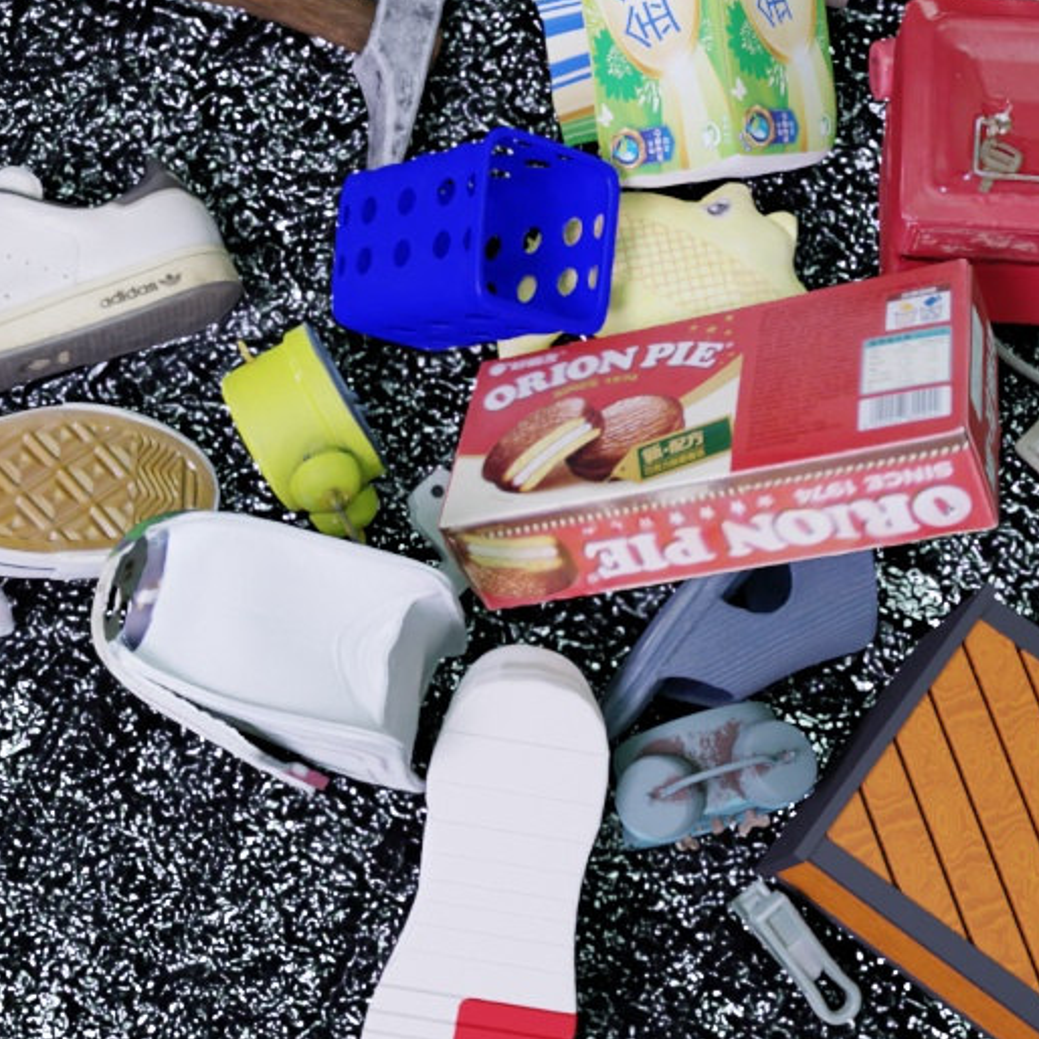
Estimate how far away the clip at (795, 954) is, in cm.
85.7
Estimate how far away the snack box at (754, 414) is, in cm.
82.0
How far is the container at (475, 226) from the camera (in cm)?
88.6
